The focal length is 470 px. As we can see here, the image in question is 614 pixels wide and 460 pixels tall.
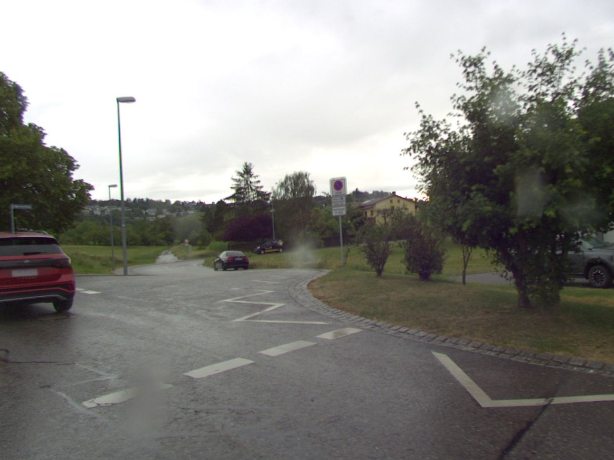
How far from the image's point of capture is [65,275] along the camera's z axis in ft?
27.5

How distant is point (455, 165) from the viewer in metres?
7.13

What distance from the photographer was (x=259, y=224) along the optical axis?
71.1m

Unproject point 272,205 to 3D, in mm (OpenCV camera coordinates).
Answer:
(-5283, -3808, 75594)

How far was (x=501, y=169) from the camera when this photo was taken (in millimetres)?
5924

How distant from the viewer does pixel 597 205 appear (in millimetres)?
5092

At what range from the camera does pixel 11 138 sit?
1083 inches

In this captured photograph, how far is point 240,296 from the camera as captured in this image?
11116 mm

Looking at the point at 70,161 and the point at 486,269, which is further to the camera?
the point at 486,269

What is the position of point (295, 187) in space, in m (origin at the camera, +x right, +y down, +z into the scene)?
(-1.62, -6.39, 73.87)

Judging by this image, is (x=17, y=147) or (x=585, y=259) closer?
(x=585, y=259)

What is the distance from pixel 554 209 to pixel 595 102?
239 cm

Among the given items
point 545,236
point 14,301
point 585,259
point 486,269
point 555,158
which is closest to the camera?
point 555,158

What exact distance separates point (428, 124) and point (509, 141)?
116cm

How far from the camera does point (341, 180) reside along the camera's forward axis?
679 inches

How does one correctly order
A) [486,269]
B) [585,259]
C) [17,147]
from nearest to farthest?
1. [585,259]
2. [17,147]
3. [486,269]

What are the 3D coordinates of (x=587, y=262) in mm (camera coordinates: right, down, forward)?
(4020, 462, 6465)

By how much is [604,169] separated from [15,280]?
28.6 ft

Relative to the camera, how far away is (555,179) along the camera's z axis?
20.1 ft

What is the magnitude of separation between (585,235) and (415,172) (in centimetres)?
281

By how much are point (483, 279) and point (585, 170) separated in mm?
18170

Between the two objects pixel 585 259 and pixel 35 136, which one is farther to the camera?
pixel 35 136

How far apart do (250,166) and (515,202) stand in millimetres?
73261
